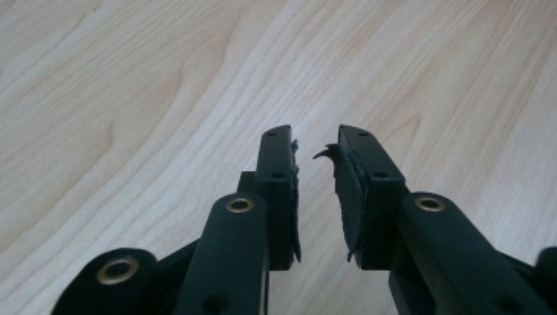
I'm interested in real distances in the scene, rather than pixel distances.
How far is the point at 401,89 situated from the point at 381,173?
115 millimetres

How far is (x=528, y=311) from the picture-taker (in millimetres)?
49

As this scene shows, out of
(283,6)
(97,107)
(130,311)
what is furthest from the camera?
(283,6)

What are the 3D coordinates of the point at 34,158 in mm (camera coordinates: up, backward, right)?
(0, -178, -128)

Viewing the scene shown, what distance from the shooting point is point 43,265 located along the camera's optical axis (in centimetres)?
14.7

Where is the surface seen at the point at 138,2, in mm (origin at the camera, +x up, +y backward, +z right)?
(112, -243, -101)

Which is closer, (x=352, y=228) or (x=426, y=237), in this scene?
(x=426, y=237)

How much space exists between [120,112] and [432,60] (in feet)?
0.597

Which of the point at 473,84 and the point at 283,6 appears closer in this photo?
the point at 473,84

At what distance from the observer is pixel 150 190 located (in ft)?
0.532

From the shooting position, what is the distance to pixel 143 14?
0.235m

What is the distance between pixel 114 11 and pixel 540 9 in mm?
289

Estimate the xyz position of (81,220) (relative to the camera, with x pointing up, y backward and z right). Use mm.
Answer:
(-30, -157, -91)

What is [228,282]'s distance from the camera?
0.055 metres

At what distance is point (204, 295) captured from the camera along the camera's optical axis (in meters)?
0.053

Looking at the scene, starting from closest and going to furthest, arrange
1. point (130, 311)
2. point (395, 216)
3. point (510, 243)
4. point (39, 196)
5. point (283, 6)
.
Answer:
point (130, 311)
point (395, 216)
point (510, 243)
point (39, 196)
point (283, 6)

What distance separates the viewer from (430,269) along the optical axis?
0.206 feet

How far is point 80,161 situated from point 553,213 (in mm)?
226

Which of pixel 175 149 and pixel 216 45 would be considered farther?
pixel 216 45

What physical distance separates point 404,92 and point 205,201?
0.395 feet

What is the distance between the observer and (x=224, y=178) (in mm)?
162

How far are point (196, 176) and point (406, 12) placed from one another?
17.0 centimetres

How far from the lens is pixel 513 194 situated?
0.146 meters
